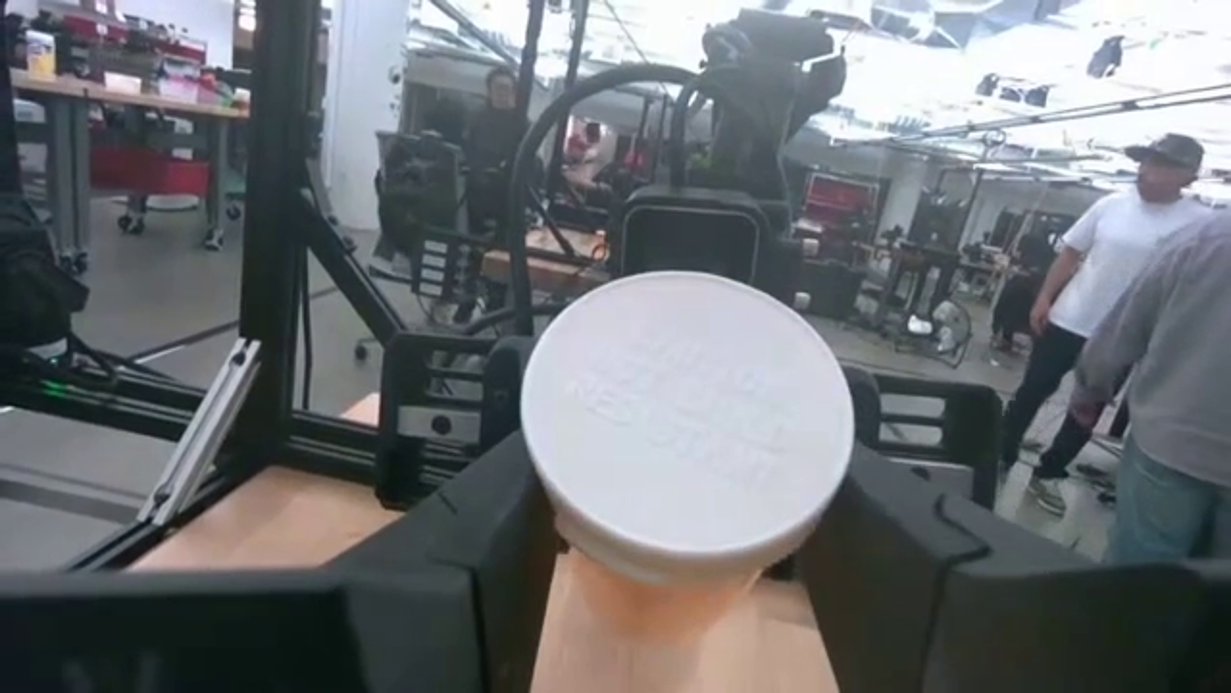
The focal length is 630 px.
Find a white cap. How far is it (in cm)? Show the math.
Pixel: (689, 416)
Endpoints: (539, 474), (840, 374)
Size in the image = √((840 − 539)² + (474 − 374)²) = 317 px
True size ≈ 4.3 cm
Depth = focal length × true size ÷ size in the image = 630 × 4.3 ÷ 317 = 8.5 cm
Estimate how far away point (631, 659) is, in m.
0.400
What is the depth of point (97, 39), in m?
3.059
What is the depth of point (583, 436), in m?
0.081
